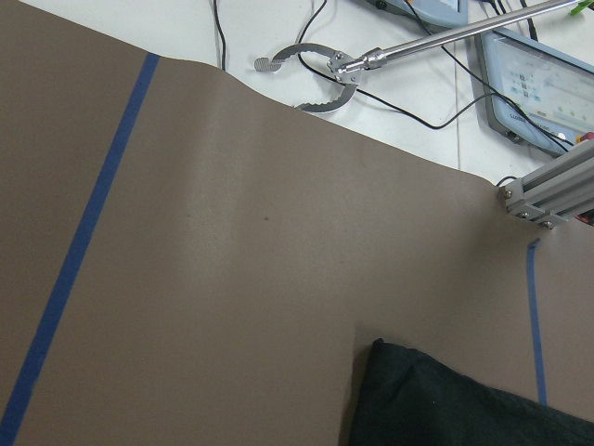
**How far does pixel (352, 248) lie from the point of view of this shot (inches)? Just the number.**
14.3

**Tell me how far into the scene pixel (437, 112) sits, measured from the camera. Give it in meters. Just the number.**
0.635

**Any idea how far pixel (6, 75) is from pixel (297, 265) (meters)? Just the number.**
0.250

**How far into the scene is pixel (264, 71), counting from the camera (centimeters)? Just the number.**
53.5

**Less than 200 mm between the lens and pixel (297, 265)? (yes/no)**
no

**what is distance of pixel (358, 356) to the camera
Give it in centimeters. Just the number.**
33.1

